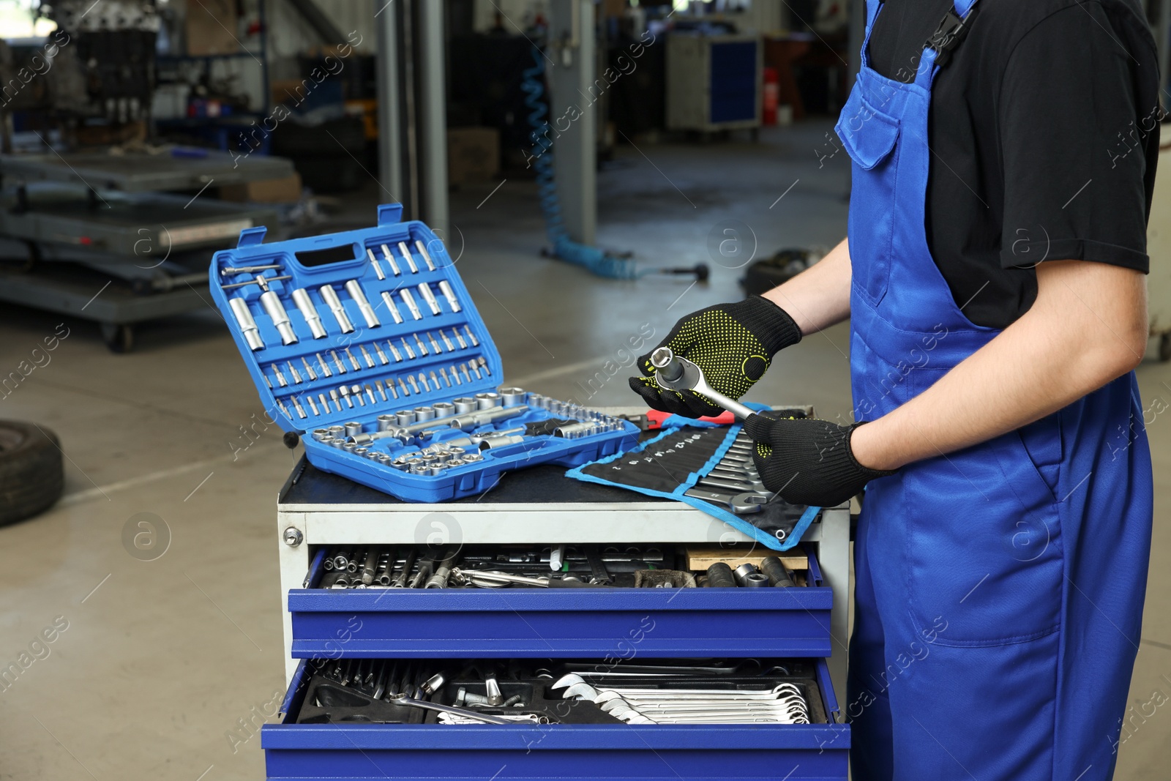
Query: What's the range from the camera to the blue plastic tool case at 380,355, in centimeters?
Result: 199.8
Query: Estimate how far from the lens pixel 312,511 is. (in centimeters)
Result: 168.2
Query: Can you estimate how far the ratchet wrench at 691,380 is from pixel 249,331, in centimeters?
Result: 49.5
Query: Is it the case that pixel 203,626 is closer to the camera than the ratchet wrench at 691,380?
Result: No.
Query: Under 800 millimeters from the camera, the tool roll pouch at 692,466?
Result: No.
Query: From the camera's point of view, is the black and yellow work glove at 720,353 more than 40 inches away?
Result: Yes.
